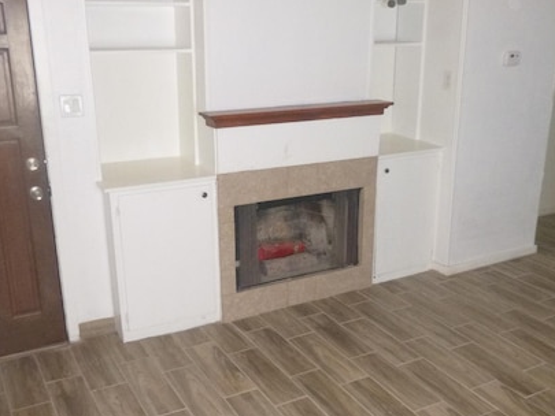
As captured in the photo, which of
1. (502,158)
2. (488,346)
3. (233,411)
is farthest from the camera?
(502,158)

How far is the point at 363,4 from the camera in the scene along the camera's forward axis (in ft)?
12.7

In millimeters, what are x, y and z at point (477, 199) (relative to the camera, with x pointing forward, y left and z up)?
(4442, -1420, 63)

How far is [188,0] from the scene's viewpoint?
142 inches

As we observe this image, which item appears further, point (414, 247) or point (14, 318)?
point (414, 247)

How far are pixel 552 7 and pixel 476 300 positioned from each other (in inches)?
81.6

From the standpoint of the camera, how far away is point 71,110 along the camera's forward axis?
335 cm

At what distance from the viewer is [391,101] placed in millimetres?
4459

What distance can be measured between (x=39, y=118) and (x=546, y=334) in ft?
9.97

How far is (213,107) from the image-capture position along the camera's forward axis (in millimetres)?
3618

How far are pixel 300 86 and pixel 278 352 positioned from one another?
1578 millimetres

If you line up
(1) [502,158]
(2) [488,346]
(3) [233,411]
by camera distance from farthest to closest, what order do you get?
(1) [502,158] → (2) [488,346] → (3) [233,411]

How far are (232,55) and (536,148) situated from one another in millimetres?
2412

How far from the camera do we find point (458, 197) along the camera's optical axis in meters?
4.36

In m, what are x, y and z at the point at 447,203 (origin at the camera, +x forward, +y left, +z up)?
(4.39, -1.19, 0.03)

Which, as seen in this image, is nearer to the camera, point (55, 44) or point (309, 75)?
point (55, 44)

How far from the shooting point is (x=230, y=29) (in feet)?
11.6

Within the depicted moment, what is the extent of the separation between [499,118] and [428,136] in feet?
1.62

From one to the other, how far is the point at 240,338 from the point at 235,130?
1.19 meters

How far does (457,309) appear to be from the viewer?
3.95 m

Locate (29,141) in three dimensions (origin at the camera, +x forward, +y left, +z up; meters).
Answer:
(3.29, 1.25, 0.33)

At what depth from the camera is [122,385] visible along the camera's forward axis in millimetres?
3187

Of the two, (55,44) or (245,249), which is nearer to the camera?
(55,44)
